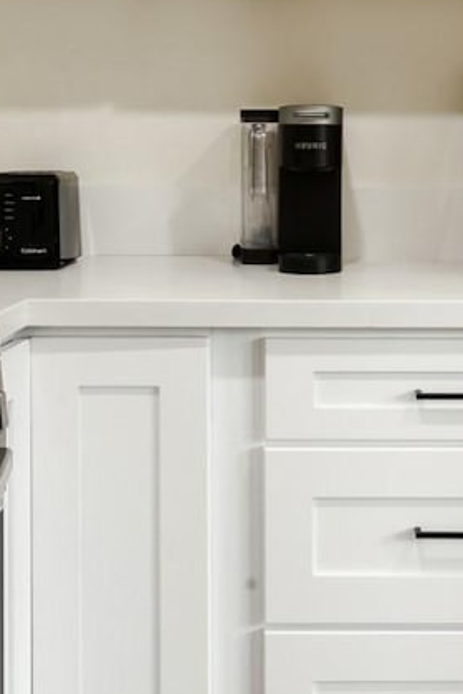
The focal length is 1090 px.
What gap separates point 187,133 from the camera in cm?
230

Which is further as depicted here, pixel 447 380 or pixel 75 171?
pixel 75 171

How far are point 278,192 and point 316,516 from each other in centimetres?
63

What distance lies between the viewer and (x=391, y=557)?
174 centimetres

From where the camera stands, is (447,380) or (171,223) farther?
(171,223)

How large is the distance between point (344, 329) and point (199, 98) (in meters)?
0.81

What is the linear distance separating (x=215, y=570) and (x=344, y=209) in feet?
2.82

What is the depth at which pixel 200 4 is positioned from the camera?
225cm

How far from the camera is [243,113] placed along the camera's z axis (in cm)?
212

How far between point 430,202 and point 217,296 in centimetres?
73

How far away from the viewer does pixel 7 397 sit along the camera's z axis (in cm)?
157

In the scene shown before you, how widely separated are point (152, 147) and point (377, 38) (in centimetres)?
53

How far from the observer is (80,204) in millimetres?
2329

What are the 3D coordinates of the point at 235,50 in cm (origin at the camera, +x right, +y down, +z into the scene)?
(1, -63, 226)

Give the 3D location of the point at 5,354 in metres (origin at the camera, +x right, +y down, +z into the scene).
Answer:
(-0.33, 0.01, 1.65)

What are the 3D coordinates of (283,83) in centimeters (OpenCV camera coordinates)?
(11, -56, 226)

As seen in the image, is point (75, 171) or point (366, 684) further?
point (75, 171)

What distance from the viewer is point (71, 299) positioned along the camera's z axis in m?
1.70

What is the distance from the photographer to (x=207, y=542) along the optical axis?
1.76 metres

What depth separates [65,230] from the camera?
2162mm

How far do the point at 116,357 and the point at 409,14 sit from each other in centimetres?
103
